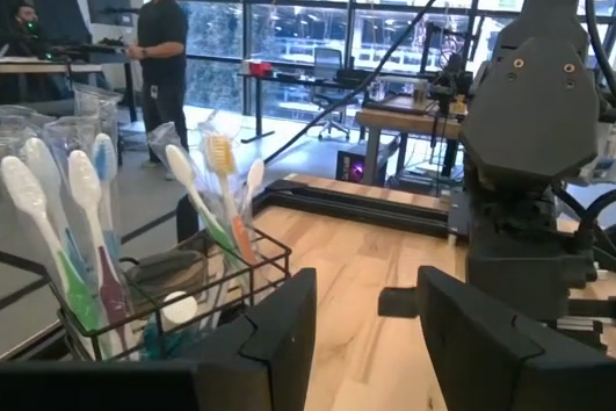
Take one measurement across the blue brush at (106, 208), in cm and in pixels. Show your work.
Real size: about 7.5 cm
Endpoints: (103, 133), (108, 251)
Size in the image = sqrt((108 - 103)^2 + (251 - 133)^2) = 118 px
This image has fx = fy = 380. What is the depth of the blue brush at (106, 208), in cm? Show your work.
Depth = focal length * real size / size in the image = 380 * 7.5 / 118 = 24.2 cm
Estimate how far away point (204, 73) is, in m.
5.099
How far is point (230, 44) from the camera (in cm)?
487.3
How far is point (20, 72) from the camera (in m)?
2.677
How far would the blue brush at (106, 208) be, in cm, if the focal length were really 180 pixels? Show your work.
Depth = focal length * real size / size in the image = 180 * 7.5 / 118 = 11.4 cm
